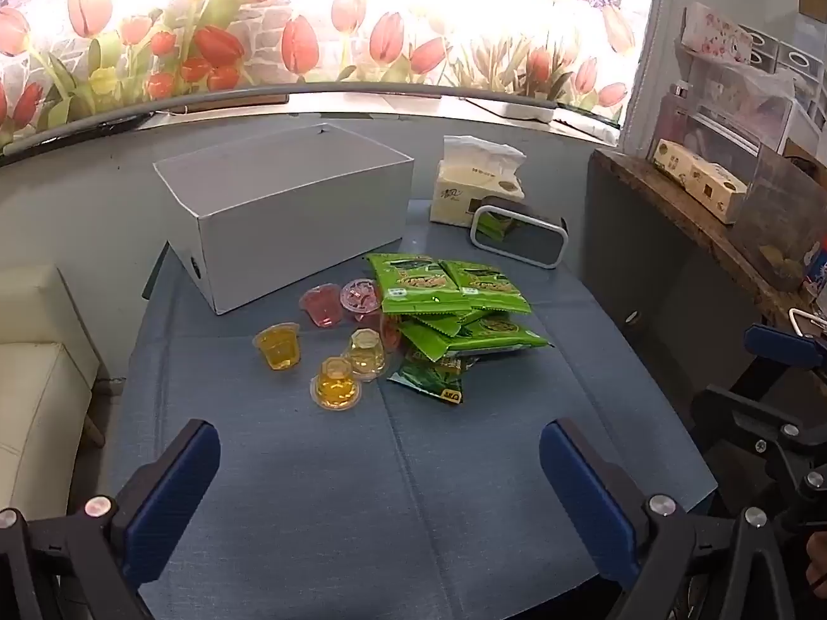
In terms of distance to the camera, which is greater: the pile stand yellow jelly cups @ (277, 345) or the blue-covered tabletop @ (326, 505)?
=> The pile stand yellow jelly cups.
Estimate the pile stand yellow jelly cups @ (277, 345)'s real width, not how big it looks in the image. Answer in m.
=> 0.041 metres.
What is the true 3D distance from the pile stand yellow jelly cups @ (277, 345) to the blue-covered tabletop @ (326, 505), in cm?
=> 15.3 centimetres.
